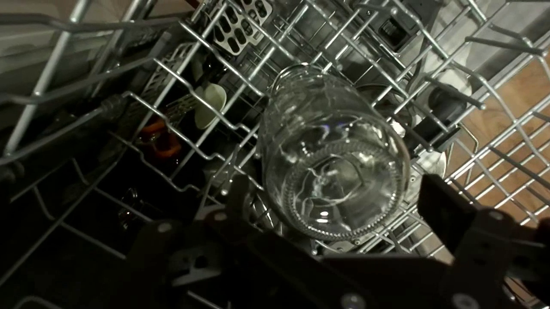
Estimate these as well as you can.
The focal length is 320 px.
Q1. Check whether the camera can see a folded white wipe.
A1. no

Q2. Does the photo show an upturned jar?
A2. yes

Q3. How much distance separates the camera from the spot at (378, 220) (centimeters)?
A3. 15.7 cm

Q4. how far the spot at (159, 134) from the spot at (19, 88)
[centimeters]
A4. 23.8 cm

